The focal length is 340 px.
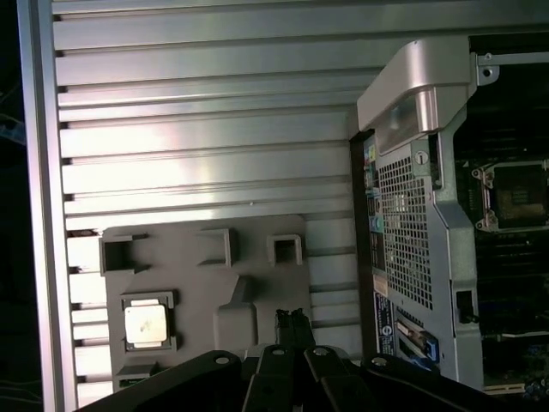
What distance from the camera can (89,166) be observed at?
37.1cm

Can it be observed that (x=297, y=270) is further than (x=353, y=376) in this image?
Yes

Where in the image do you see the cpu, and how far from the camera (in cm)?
[143,324], 34.9 cm

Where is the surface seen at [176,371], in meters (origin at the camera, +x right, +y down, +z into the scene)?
(-0.028, 0.047, 0.099)

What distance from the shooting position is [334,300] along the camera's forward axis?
14.72 inches

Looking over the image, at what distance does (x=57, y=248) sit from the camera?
36.9 cm

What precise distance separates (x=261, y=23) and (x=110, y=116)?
0.642 ft

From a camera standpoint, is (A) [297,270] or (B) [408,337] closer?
(B) [408,337]

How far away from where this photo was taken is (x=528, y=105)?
34.3 centimetres

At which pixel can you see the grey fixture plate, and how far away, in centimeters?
(190, 292), 36.5 centimeters

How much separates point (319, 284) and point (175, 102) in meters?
0.255

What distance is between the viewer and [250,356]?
0.118 meters

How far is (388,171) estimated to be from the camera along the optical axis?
298 millimetres

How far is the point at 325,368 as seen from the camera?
104 millimetres

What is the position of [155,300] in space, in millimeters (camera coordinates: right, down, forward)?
(-121, 92, 352)

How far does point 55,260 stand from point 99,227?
0.194ft

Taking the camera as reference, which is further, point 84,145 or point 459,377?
point 84,145

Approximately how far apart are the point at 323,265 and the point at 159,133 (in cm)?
23.2

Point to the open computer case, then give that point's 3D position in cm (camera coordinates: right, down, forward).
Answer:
(412, 223), at (10.5, 0.8, 25.6)

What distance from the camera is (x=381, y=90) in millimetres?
259
